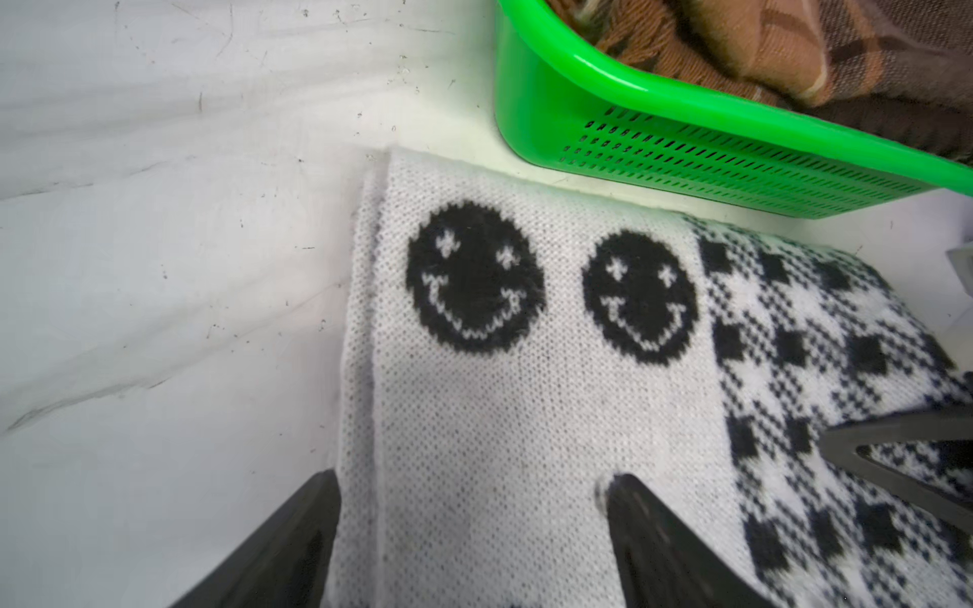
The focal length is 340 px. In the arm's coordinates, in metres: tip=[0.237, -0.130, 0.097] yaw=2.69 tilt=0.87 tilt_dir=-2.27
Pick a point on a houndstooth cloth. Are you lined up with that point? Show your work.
Houndstooth cloth: pixel (575, 338)
Going straight down, the gripper lands at: (456, 479)
Error right in the picture ≈ 0.053 m
Error up in the picture ≈ 0.052 m
Picture right, in the arm's axes = (cos(yaw), sin(yaw)) = (cos(2.69), sin(2.69)) = (-0.900, 0.436)
Picture up, in the arm's axes = (-sin(yaw), cos(yaw)) = (-0.436, -0.900)
Move = error right × picture right + error up × picture up = 0.053 × (-0.900, 0.436) + 0.052 × (-0.436, -0.900) = (-0.070, -0.024) m
New position = tip + move = (0.237, -0.130) + (-0.070, -0.024) = (0.167, -0.154) m
Length of the move = √((-0.070)² + (-0.024)²) = 0.074 m
Lined up (within 0.02 m)? 0.074 ≥ 0.02, so no
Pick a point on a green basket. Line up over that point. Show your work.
Green basket: pixel (589, 117)
Going straight down, the gripper lands at: (456, 479)
Error right in the picture ≈ 0.060 m
Error up in the picture ≈ 0.155 m
Picture right, in the arm's axes = (cos(yaw), sin(yaw)) = (cos(2.69), sin(2.69)) = (-0.900, 0.436)
Picture up, in the arm's axes = (-sin(yaw), cos(yaw)) = (-0.436, -0.900)
Move = error right × picture right + error up × picture up = 0.060 × (-0.900, 0.436) + 0.155 × (-0.436, -0.900) = (-0.122, -0.113) m
New position = tip + move = (0.237, -0.130) + (-0.122, -0.113) = (0.115, -0.243) m
Length of the move = √((-0.122)² + (-0.113)²) = 0.166 m
Lined up before the move (within 0.02 m)? 0.166 ≥ 0.02, so no
